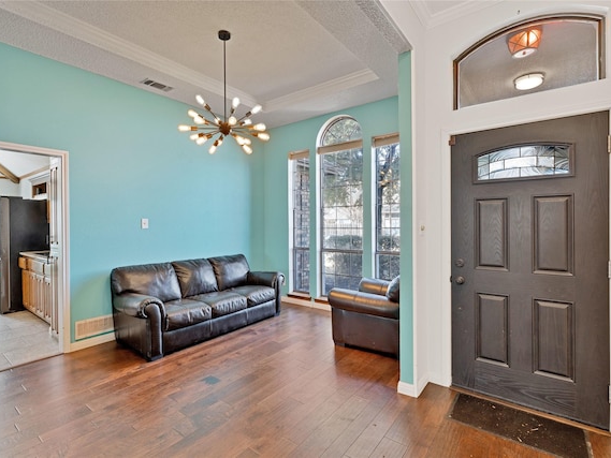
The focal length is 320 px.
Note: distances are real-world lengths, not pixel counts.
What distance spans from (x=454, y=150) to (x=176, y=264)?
361cm

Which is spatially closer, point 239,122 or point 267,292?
point 239,122

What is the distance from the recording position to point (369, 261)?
471 centimetres

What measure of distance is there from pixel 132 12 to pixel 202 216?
270 centimetres

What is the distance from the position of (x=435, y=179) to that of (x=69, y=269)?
12.6 feet

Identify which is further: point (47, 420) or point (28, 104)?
point (28, 104)

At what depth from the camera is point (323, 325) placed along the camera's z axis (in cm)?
434

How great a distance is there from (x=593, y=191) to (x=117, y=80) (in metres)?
4.77

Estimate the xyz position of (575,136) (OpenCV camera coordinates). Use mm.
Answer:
(1849, -634, 2255)

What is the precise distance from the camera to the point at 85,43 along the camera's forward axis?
9.96 feet

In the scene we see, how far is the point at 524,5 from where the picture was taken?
7.92 ft

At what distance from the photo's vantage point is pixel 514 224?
2.48m

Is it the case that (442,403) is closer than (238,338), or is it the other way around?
(442,403)

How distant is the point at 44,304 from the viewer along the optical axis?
4.32 m

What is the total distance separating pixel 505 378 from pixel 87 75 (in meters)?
5.08

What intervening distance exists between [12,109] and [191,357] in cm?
303

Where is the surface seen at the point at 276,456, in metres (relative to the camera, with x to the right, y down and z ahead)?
(-0.18, 1.37, 1.93)

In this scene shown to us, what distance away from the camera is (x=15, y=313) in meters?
4.73

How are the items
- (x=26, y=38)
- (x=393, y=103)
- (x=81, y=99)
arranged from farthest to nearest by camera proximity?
1. (x=393, y=103)
2. (x=81, y=99)
3. (x=26, y=38)

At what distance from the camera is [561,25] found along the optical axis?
2.39m

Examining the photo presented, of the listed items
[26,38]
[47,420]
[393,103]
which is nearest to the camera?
[47,420]

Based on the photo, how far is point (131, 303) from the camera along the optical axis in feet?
11.0

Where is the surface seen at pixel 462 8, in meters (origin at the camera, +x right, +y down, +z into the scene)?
(1.26, -1.78, 2.61)
